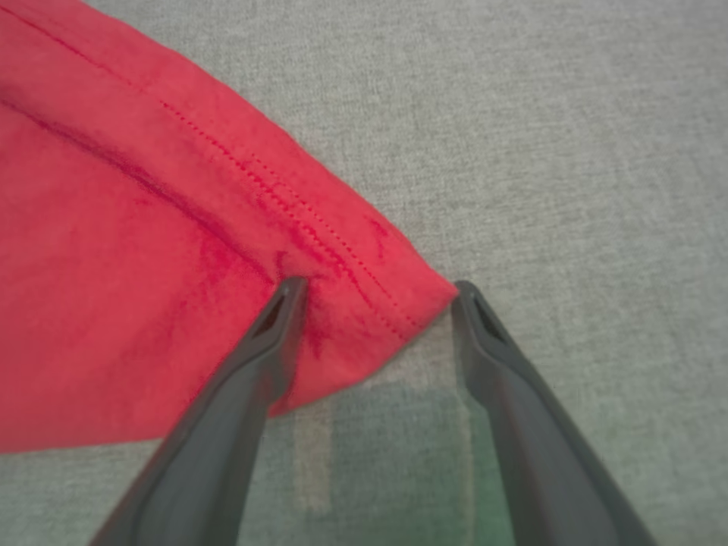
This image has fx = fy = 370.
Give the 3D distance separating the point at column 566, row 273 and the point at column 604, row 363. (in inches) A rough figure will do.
1 inch

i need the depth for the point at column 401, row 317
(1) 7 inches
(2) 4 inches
2

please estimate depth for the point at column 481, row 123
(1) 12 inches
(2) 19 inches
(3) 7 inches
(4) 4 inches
4

